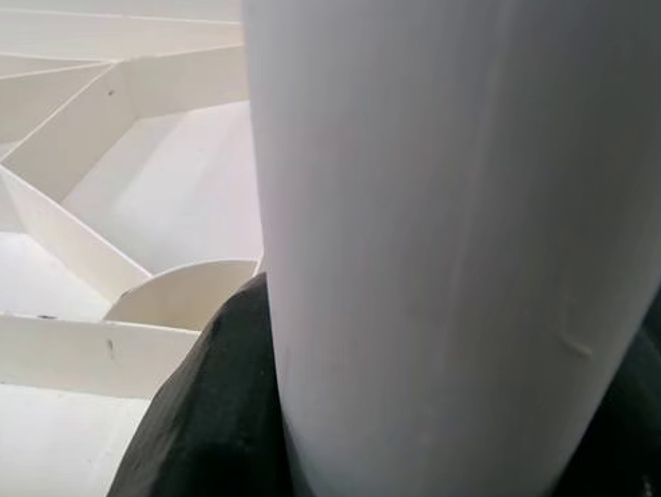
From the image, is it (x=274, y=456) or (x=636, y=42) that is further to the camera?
(x=274, y=456)

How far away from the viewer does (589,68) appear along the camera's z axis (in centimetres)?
4.0

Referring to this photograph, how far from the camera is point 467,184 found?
0.046 m

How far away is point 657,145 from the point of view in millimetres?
43

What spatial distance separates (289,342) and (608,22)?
0.040 meters

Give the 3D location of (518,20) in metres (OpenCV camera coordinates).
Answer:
(0.014, -0.017, 0.039)

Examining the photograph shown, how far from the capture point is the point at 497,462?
2.11 inches

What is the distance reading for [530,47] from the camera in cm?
4.0

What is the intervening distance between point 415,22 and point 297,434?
0.044m

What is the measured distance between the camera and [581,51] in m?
0.040

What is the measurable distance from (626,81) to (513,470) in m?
0.039

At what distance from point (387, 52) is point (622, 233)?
27 mm

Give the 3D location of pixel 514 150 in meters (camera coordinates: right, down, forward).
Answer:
(0.015, -0.008, 0.044)

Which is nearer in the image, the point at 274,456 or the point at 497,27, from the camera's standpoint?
the point at 497,27

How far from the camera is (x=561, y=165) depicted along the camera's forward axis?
4.4 cm

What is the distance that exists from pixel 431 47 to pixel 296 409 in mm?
39

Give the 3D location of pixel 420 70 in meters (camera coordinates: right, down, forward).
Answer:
(0.007, -0.014, 0.043)

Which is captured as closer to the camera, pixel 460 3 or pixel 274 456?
pixel 460 3

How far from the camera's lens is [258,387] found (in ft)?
0.198

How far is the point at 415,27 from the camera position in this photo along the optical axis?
41 millimetres
